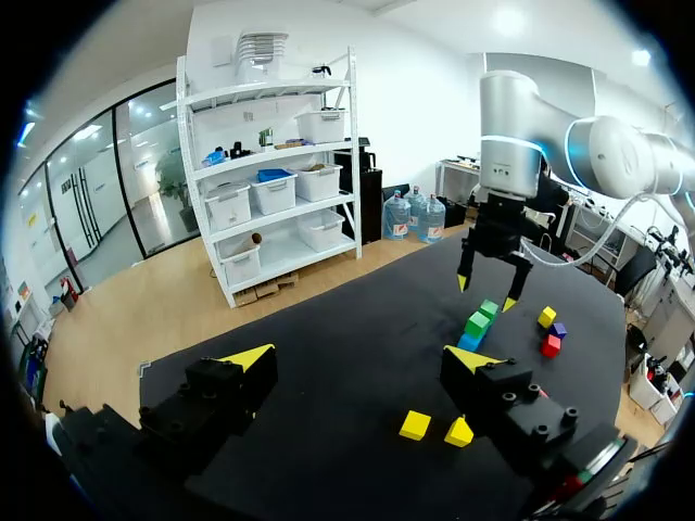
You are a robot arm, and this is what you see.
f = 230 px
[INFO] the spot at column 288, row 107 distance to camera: 1.430 m
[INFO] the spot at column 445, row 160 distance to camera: 2.494 m
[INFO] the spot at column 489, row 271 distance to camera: 0.539 m
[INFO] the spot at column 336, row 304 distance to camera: 0.458 m
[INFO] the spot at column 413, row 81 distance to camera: 1.869 m
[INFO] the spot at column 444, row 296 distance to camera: 0.467 m
